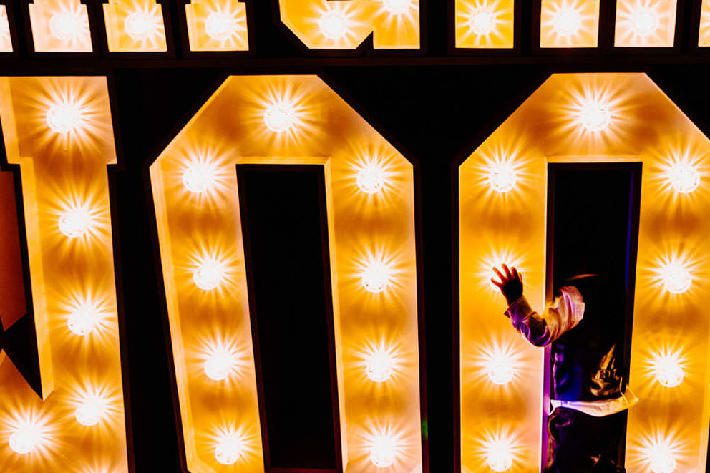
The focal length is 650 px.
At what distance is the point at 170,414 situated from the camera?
317 cm

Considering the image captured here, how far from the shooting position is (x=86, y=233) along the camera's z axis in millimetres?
2936

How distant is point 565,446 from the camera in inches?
102

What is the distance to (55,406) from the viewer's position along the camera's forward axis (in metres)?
3.14

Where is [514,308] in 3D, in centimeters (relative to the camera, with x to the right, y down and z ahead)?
(60, 27, 240)

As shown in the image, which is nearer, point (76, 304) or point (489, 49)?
point (489, 49)

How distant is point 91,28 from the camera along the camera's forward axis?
2621 mm

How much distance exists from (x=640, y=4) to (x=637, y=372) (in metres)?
1.50

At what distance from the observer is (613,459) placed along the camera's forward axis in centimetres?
262

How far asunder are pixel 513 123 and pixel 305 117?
835 millimetres

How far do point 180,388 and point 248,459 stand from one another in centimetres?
45

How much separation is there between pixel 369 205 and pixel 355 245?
7.3 inches

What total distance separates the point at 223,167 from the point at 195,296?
588mm

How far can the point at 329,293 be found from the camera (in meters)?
2.78

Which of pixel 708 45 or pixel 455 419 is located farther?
pixel 455 419

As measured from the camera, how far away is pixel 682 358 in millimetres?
2648

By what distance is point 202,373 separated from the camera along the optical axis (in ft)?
9.89

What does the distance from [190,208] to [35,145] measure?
682 millimetres

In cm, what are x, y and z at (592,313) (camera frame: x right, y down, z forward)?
(92, 30, 246)

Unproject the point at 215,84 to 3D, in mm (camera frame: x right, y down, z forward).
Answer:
(-538, -600, 2630)
